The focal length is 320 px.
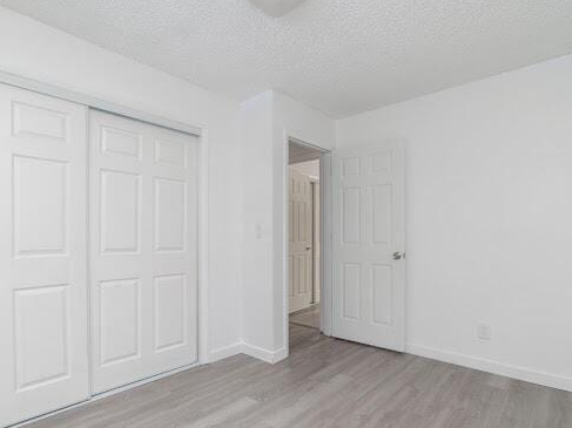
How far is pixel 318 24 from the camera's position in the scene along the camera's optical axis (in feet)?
6.84

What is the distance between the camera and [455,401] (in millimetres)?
2085

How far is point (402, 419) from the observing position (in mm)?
1883

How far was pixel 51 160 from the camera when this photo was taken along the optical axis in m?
2.10

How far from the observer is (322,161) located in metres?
3.73

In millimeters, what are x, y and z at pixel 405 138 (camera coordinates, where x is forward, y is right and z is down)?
(3219, 1202, -739)

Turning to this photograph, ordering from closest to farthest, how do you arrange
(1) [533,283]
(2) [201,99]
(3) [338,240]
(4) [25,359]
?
(4) [25,359] → (1) [533,283] → (2) [201,99] → (3) [338,240]

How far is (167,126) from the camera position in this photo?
268 centimetres

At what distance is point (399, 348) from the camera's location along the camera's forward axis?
2.97 m

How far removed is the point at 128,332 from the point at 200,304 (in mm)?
607

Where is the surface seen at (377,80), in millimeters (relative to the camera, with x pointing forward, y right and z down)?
(2817, 794, -1142)

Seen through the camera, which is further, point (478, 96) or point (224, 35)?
point (478, 96)

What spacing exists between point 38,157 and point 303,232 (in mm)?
3464

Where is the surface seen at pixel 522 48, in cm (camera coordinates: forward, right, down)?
(231, 168, -117)

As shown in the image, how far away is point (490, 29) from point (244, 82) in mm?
1838

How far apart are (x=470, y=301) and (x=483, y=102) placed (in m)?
1.72

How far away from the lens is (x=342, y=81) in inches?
112

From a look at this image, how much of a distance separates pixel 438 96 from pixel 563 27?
3.29 ft

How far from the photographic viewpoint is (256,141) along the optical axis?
3.07 metres

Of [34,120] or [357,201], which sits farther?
[357,201]

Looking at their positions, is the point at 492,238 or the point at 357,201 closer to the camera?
the point at 492,238

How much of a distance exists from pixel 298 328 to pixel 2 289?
2846mm

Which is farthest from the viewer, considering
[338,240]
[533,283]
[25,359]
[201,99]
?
[338,240]
